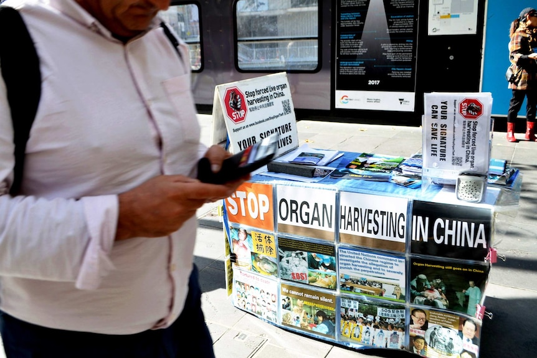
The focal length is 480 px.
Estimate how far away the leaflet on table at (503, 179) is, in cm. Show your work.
Edge pixels: (488, 177), (516, 177)
True size ≈ 15.9 cm
Size in the image = 516 − 488 = 28 px
Distance = focal length × true size / size in the image = 480 × 15.9 / 28 = 272.6 cm
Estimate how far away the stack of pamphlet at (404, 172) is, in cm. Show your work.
Edge pixels: (416, 153), (416, 188)
True size ≈ 21.0 cm
Size in the image = 188 − 153 = 35 px
Distance = focal length × true size / size in the image = 480 × 21.0 / 35 = 288.0 cm
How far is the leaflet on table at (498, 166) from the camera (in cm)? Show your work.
Edge pixels: (489, 165), (506, 167)
True size ≈ 10.0 cm
Size in the image = √((506 − 489)² + (167 − 165)²) = 17 px
Distance = focal length × true size / size in the image = 480 × 10.0 / 17 = 282.4 cm
